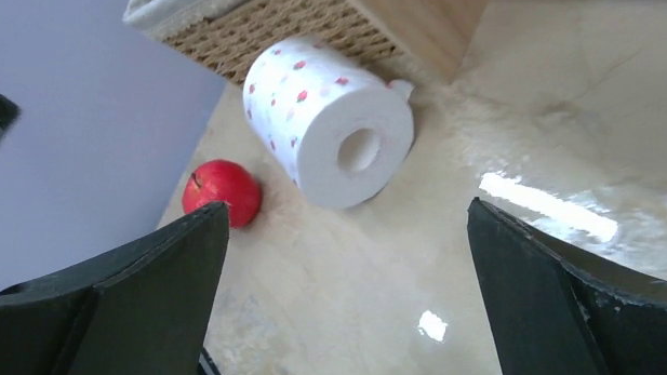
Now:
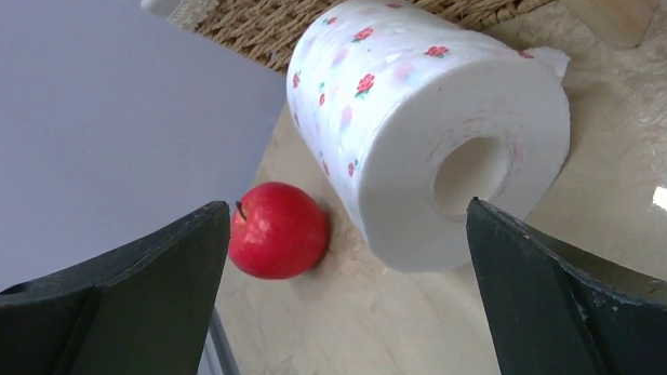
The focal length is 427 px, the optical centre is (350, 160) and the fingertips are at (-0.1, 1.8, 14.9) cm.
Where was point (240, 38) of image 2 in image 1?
[198, 50]
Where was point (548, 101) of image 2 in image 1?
[400, 111]
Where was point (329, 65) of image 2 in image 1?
[277, 82]
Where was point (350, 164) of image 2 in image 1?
[292, 140]
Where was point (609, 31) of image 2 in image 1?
[435, 75]
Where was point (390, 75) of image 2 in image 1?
[317, 92]
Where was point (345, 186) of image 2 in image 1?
[287, 154]
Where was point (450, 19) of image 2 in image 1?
[351, 55]
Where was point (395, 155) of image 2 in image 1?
[318, 136]
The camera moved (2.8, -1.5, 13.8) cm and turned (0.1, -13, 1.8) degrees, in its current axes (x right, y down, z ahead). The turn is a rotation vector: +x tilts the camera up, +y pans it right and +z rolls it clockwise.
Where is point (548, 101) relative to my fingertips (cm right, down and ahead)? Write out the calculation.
In image 1: (400, 111)
Lens distortion: small
With the camera's turn undone = (400, 111) rotated by (-0.1, 13, -1.8) degrees = (501, 106)
Parallax in x = 501 - 548 = -47 px
Pixels from centre = 501 - 350 = 151 px
Depth = (focal length · move right - pixels from centre · move ahead) / parallax = (427 · 2.8 - 151 · 13.8) / (-47) = (1195.6 - 2083.8) / (-47) = -888.2 / (-47) = 18.9 cm
Right of the camera = (x - centre x) · depth / focal length = (548 - 350) · 18.9 / 427 = 8.8 cm
Down from the camera = (y - centre y) · depth / focal length = (101 - 160) · 18.9 / 427 = -2.6 cm
From the fingertips = (right, down, depth) - fingertips = (8.8, -2.6, 18.9) - (-0.1, 1.8, 14.9) = (8.9, -4.4, 4.0) cm
Would the fingertips close on that exact spot? no
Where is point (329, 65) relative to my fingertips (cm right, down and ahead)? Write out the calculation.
In image 1: (277, 82)
Lens distortion: small
With the camera's turn undone = (277, 82) rotated by (-0.1, 13, -1.8) degrees = (372, 85)
Parallax in x = 372 - 329 = 43 px
Pixels from centre = 372 - 350 = 22 px
Depth = (focal length · move right - pixels from centre · move ahead) / parallax = (427 · 2.8 - 22 · 13.8) / 43 = (1195.6 - 303.6) / 43 = 892 / 43 = 20.7 cm
Right of the camera = (x - centre x) · depth / focal length = (329 - 350) · 20.7 / 427 = -1.0 cm
Down from the camera = (y - centre y) · depth / focal length = (65 - 160) · 20.7 / 427 = -4.6 cm
From the fingertips = (right, down, depth) - fingertips = (-1.0, -4.6, 20.7) - (-0.1, 1.8, 14.9) = (-0.9, -6.4, 5.8) cm
Would the fingertips close on that exact spot? no
